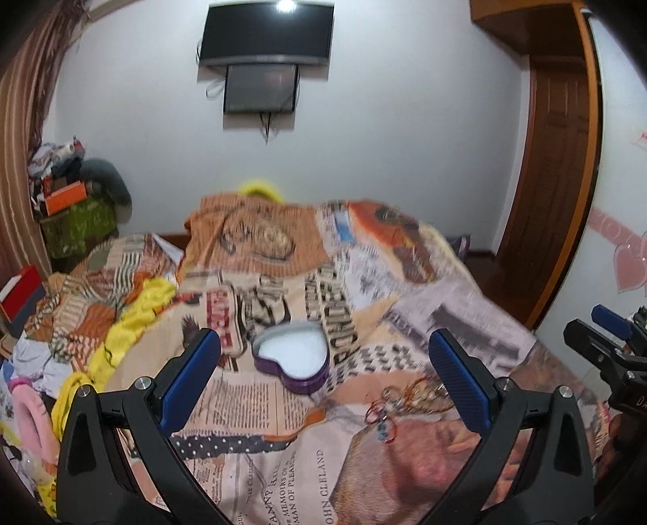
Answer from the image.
**Hey, which is nearer the camera, the spot at (188, 272) or the spot at (335, 115)?**
spot at (188, 272)

**Any idea how far the printed bedspread at (283, 444) is from the purple heart-shaped tin at (292, 360) (cm)? Roughly is fine. Just the number.**
11

**Measured from the camera, is the spot at (321, 49) farther than the purple heart-shaped tin at (292, 360)? Return a boolean.**
true

**I need to know: is the spot at (366, 269) nearer the camera than the printed bedspread at (283, 444) is? Return a boolean.**
false

**the depth at the spot at (153, 166) (cm)? Roughly is fine. Just the number.**
120

